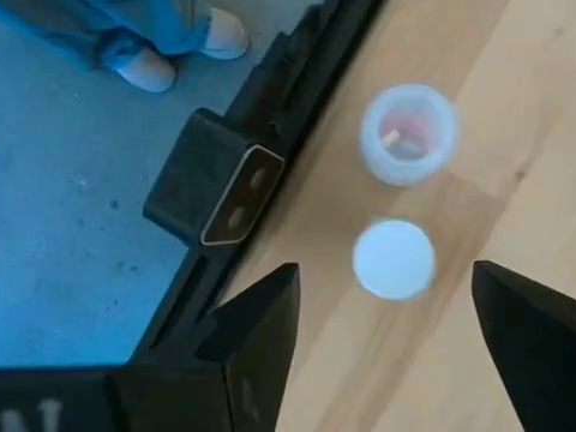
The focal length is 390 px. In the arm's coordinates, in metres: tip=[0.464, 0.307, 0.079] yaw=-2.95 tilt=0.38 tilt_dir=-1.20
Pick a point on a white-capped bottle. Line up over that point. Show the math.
White-capped bottle: pixel (393, 257)
Spot straight below the gripper: (383, 270)
Error right in the image ≈ 0.003 m
Error up in the image ≈ 0.005 m
Image right, in the arm's axes = (cos(yaw), sin(yaw)) = (cos(-2.95), sin(-2.95)) = (-0.982, -0.190)
Image up, in the arm's axes = (-sin(yaw), cos(yaw)) = (0.190, -0.982)
Move = error right × image right + error up × image up = 0.003 × (-0.982, -0.190) + 0.005 × (0.190, -0.982) = (-0.002, -0.005) m
Target = tip + move = (0.464, 0.307) + (-0.002, -0.005) = (0.462, 0.302) m
Distance to move = √((-0.002)² + (-0.005)²) = 0.005 m
Lined up before the move (within 0.02 m)? 0.005 < 0.02, so yes
